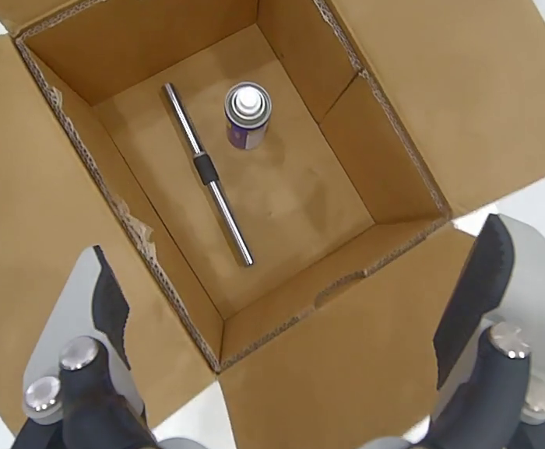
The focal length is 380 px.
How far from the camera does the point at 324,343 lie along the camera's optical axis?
10.79 inches

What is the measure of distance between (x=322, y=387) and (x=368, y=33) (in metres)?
0.273

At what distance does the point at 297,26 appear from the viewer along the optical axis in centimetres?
36.7

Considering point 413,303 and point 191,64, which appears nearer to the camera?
point 413,303

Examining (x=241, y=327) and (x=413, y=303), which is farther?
(x=241, y=327)

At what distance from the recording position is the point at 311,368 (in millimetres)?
260

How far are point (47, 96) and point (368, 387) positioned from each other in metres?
0.306

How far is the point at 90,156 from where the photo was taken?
0.952 ft

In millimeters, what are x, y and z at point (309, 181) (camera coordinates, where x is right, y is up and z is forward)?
(40, 46, 455)

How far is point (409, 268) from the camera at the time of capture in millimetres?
294

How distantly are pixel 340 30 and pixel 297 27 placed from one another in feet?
0.237

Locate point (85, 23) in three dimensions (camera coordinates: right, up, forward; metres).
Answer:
(-0.159, 0.166, 0.309)

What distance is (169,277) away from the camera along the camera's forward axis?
0.319m

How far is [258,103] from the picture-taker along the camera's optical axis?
1.132ft

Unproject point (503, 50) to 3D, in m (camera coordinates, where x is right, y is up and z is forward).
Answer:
(0.177, 0.133, 0.267)

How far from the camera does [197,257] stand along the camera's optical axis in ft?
1.450

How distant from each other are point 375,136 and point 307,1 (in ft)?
0.460

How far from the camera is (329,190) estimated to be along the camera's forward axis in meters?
0.457

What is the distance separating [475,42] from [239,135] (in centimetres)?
23.4

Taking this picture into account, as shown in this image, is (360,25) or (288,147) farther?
(288,147)

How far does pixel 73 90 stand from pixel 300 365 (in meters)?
0.341
